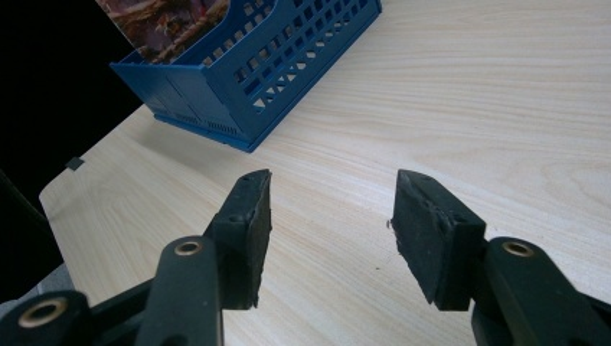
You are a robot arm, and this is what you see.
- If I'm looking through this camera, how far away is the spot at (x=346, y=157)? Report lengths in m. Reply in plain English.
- Maybe 0.254 m.
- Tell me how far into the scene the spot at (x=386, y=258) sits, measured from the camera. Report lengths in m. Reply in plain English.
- Close to 0.185 m.
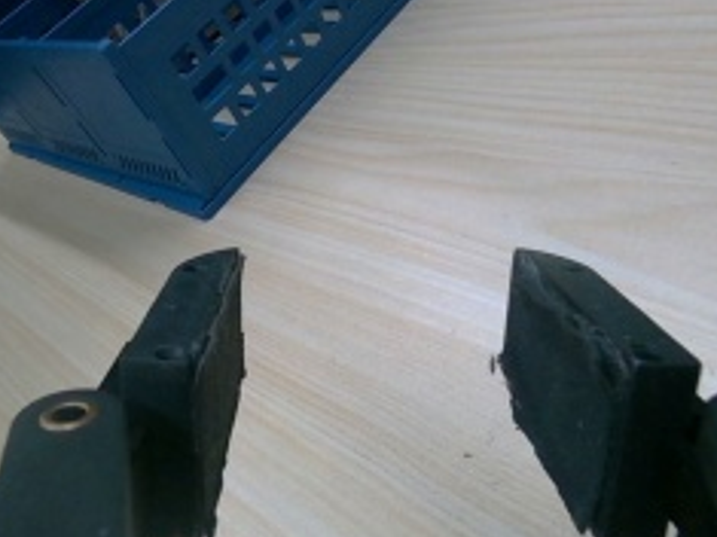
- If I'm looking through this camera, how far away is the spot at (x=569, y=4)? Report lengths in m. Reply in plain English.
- Maybe 0.319 m.
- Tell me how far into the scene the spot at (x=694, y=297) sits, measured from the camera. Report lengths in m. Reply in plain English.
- Close to 0.197 m.
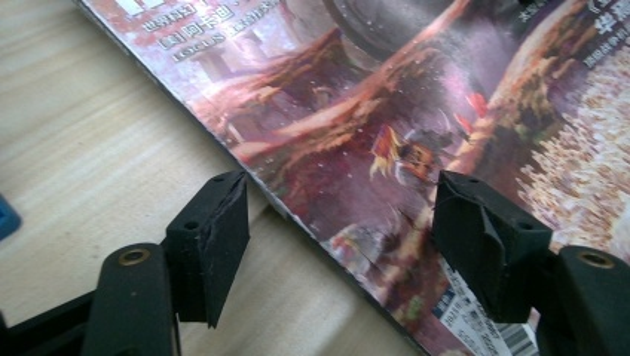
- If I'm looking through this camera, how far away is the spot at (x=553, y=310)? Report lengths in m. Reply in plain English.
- Maybe 0.060 m.
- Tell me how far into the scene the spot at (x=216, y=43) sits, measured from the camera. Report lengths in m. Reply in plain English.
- Close to 0.108 m.
